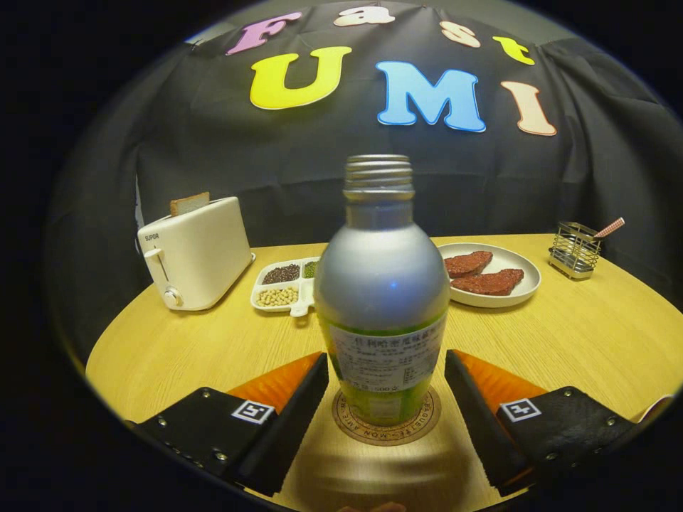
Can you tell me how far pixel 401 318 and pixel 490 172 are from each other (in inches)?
27.85

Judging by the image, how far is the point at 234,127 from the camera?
0.503 meters

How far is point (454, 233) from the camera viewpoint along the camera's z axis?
2.085 feet

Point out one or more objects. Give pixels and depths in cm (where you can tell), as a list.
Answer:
- round cork coaster (388, 433): 11.6 cm
- wire holder (574, 249)
- white toaster (196, 252): 28.9 cm
- wooden table (587, 334)
- white plate (520, 289)
- silver bottle (381, 285): 7.4 cm

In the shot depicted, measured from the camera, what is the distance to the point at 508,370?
0.485 feet

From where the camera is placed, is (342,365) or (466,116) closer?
(342,365)

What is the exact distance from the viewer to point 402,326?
0.249 ft

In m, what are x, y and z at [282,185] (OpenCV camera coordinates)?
(-0.159, -0.207, 0.573)

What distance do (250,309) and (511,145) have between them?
0.836 meters

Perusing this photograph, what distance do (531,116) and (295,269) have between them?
35.16 inches

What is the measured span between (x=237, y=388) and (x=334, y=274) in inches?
3.38

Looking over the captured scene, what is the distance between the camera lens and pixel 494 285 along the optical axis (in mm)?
256

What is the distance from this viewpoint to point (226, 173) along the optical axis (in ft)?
1.827

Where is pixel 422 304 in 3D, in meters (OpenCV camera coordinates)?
(0.028, 0.019, 0.075)

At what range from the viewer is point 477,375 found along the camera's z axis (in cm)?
9.1

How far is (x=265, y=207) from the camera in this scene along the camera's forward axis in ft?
1.941

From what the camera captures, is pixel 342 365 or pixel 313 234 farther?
pixel 313 234

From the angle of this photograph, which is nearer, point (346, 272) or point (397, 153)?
point (346, 272)
